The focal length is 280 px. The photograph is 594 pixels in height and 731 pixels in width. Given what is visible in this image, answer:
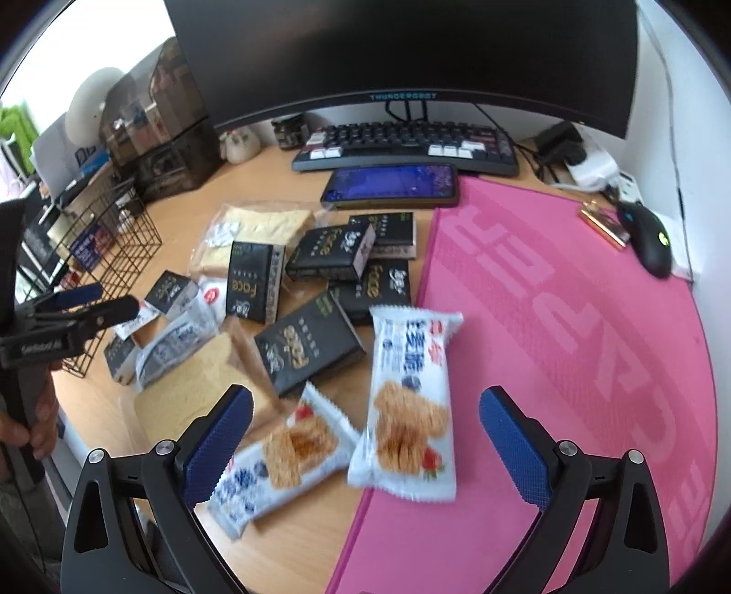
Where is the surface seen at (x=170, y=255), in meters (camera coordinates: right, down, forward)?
(-0.273, -0.073, 0.324)

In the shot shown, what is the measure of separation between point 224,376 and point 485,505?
19.1 centimetres

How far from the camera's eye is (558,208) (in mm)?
249

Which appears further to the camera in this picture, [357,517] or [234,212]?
[234,212]

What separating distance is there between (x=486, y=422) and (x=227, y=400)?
0.101 metres

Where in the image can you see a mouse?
[649, 238]

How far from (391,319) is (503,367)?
0.083m

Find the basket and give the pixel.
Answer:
(110, 238)

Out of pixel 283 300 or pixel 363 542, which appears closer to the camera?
pixel 363 542

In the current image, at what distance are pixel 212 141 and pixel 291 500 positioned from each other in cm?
60.6

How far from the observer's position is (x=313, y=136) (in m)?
0.385

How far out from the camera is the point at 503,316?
190 mm

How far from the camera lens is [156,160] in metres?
0.382

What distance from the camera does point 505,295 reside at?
0.200 metres

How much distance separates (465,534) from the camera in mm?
114

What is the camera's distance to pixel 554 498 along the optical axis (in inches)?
1.74

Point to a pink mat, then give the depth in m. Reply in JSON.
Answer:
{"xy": [571, 366], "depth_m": 0.157}

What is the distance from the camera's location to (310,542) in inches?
4.93

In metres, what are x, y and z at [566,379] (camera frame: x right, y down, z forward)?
(0.139, 0.049, 0.154)

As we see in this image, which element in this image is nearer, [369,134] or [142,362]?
[142,362]
